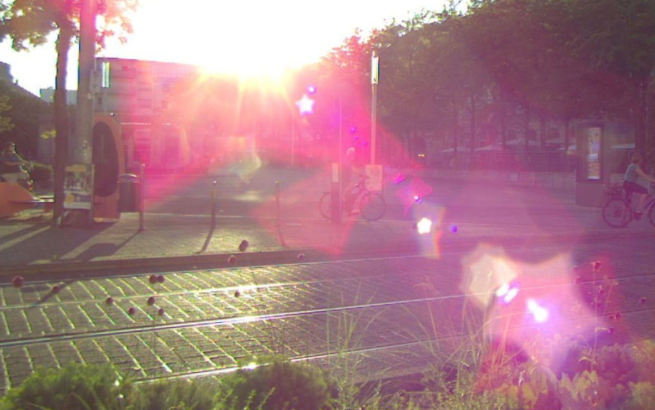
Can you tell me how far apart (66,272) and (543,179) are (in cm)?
2930

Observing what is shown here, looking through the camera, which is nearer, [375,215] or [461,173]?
[375,215]

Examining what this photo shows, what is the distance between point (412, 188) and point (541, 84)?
1071 centimetres

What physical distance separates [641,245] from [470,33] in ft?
91.6

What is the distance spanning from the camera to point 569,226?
1565 centimetres

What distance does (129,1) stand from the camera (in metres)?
15.1

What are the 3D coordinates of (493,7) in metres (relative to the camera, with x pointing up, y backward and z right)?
(11.44, -41.19, 10.07)

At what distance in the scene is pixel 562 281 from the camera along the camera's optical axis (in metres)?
8.55

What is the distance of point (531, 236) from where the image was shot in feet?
43.0

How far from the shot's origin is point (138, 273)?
910 cm

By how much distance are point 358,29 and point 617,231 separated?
41.6 meters

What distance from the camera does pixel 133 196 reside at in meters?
14.4

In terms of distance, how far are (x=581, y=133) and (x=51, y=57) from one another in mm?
16393

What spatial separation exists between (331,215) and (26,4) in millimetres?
8215

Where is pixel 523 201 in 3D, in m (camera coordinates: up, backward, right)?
(0.11, -22.66, 6.44)

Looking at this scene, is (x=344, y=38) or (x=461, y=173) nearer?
(x=461, y=173)

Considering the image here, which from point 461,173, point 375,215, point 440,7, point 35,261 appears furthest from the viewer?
point 440,7

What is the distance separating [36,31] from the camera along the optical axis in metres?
17.1

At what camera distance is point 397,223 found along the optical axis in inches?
615

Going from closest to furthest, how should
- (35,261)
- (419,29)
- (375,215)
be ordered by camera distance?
1. (35,261)
2. (375,215)
3. (419,29)

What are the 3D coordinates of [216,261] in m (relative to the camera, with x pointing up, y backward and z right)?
(-0.75, -10.00, -1.52)

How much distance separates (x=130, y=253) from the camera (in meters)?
9.87
